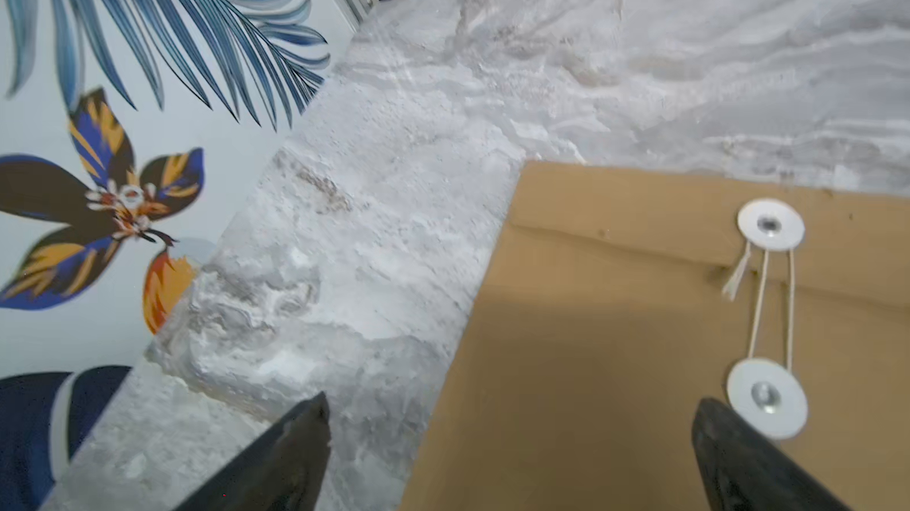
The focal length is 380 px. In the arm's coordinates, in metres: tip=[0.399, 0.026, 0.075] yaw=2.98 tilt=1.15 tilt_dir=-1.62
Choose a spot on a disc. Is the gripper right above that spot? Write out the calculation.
Disc: pixel (765, 392)
Spot straight below the gripper: (552, 460)
Error right in the picture ≈ 0.079 m
Error up in the picture ≈ 0.017 m
Picture right, in the arm's axes = (cos(yaw), sin(yaw)) = (cos(2.98), sin(2.98)) = (-0.987, 0.161)
Picture up, in the arm's axes = (-sin(yaw), cos(yaw)) = (-0.161, -0.987)
Move = error right × picture right + error up × picture up = 0.079 × (-0.987, 0.161) + 0.017 × (-0.161, -0.987) = (-0.081, -0.004) m
New position = tip + move = (0.399, 0.026) + (-0.081, -0.004) = (0.318, 0.022) m
Distance to move = √((-0.081)² + (-0.004)²) = 0.081 m
Lined up (within 0.02 m)? 0.081 ≥ 0.02, so no
